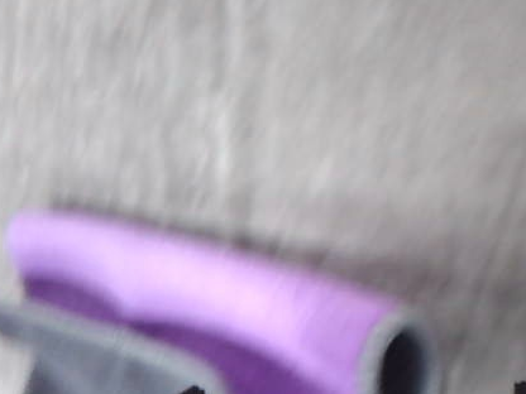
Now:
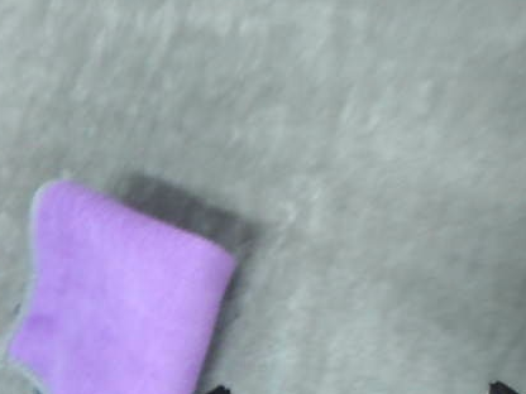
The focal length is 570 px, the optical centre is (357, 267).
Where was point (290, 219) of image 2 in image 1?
[200, 164]
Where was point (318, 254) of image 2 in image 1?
[234, 203]
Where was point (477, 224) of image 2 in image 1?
[403, 103]
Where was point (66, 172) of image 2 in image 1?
[23, 170]
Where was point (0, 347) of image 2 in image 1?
[16, 369]
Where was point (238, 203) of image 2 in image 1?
[152, 160]
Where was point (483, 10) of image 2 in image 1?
out of view
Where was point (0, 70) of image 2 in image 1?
out of view
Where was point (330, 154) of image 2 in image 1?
[224, 62]
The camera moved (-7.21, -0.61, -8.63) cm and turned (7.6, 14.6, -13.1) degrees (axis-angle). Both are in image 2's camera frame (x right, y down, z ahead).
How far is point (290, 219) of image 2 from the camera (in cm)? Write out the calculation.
In image 1: (200, 164)
Lens distortion: small
Corrected for the turn = (200, 164) rotated by (-7.6, -14.6, 13.1) degrees = (57, 181)
Disparity in x = 57 - 290 = -233 px
Pixels from centre = 57 - 357 = -300 px
Depth = (focal length * move right - pixels from centre * move ahead) / disparity = (570 * (-7.21) - (-300) * (-8.63)) / (-233) = (-4109.7 - 2589) / (-233) = -6698.7 / (-233) = 28.7 cm
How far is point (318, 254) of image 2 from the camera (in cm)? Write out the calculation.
In image 1: (234, 203)
Lens distortion: small
Corrected for the turn = (234, 203) rotated by (-7.6, -14.6, 13.1) degrees = (84, 230)
Disparity in x = 84 - 318 = -234 px
Pixels from centre = 84 - 357 = -273 px
Depth = (focal length * move right - pixels from centre * move ahead) / disparity = (570 * (-7.21) - (-273) * (-8.63)) / (-234) = (-4109.7 - 2355.99) / (-234) = -6465.69 / (-234) = 27.6 cm
